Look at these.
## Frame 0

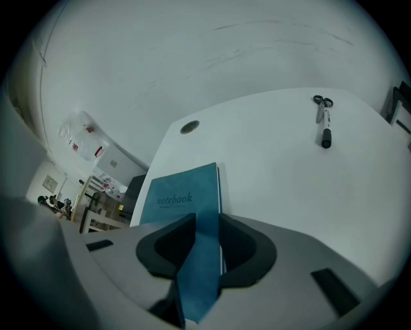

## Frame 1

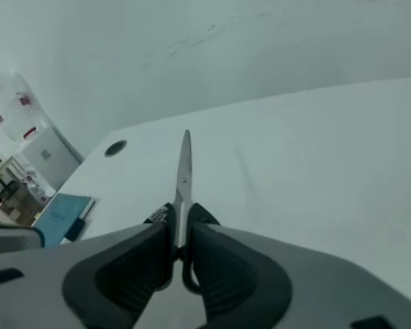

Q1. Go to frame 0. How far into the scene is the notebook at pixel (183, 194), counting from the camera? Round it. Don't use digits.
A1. Fourteen centimetres

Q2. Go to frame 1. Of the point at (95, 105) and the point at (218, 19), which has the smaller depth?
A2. The point at (218, 19)

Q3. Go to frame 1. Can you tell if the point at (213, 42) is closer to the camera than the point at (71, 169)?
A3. Yes

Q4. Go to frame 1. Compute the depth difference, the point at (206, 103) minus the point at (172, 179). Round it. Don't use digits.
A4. Thirty-three centimetres

